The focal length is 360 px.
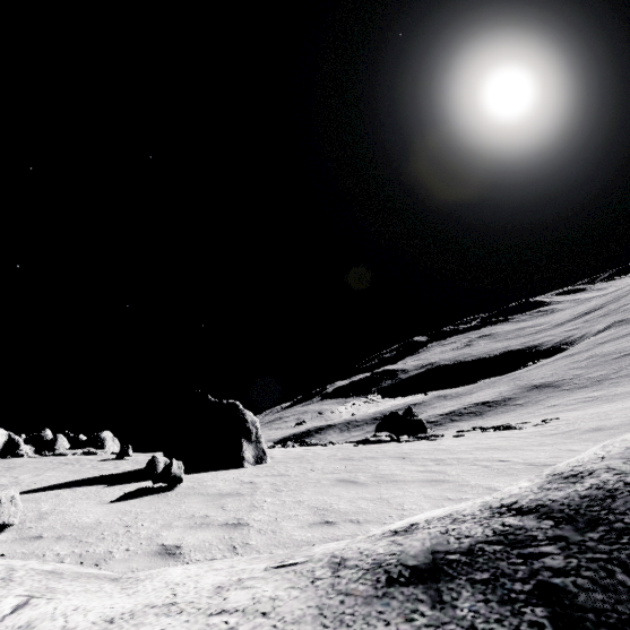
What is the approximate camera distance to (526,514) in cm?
217

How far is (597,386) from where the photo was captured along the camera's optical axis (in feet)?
152

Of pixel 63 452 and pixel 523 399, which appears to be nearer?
pixel 63 452

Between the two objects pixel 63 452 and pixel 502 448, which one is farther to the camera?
pixel 63 452

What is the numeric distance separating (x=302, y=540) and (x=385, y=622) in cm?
325

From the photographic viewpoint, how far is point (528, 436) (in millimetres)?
14330

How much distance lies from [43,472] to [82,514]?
7.07 meters

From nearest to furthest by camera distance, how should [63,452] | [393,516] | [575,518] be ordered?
[575,518], [393,516], [63,452]

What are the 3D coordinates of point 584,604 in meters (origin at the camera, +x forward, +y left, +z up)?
(1.49, -1.15, -1.24)

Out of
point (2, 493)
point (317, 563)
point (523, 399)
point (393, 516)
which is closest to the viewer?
point (317, 563)

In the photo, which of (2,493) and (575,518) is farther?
(2,493)

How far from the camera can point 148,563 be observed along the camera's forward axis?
13.9 ft

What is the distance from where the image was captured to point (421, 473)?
27.0 feet

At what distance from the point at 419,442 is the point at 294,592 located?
618 inches

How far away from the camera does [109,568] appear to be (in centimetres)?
422

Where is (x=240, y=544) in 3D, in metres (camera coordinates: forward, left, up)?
(4.58, 0.96, -2.99)

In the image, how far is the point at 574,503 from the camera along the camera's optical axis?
81.8 inches

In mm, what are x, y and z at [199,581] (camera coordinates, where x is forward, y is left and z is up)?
(2323, 758, -1765)

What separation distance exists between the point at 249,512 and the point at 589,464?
5.19 m

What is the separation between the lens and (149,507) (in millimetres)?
6765

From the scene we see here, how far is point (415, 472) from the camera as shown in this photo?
27.6 ft

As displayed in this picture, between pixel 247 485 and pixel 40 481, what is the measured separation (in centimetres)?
623

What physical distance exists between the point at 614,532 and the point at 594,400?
48.8 m
